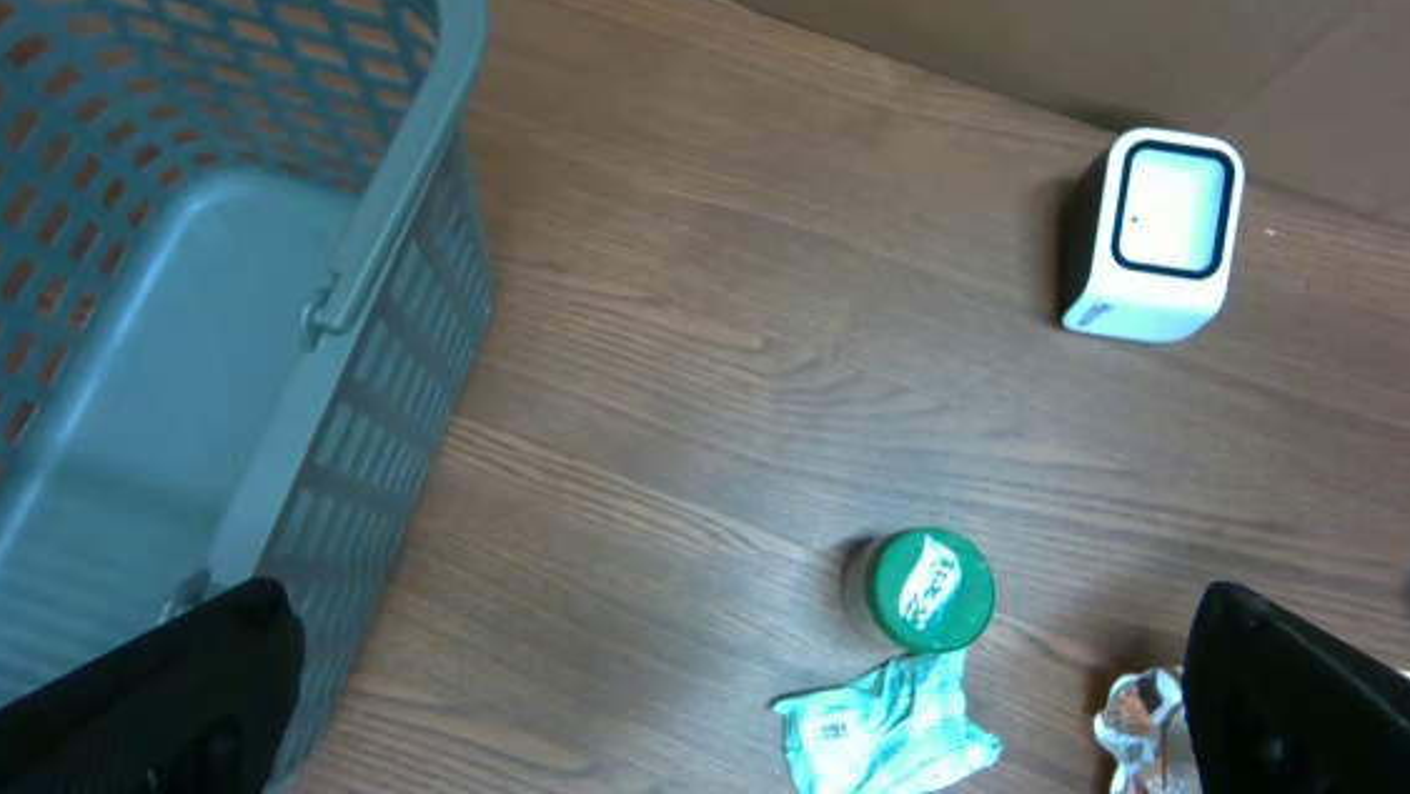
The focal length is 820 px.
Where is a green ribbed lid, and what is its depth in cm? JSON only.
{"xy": [927, 579], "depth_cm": 43.5}
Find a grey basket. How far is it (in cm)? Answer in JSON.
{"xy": [199, 284], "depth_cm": 53.2}
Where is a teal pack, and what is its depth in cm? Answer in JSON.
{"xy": [885, 735], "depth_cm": 46.7}
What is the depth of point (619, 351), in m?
0.553
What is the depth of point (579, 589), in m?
0.506
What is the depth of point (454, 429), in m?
0.532
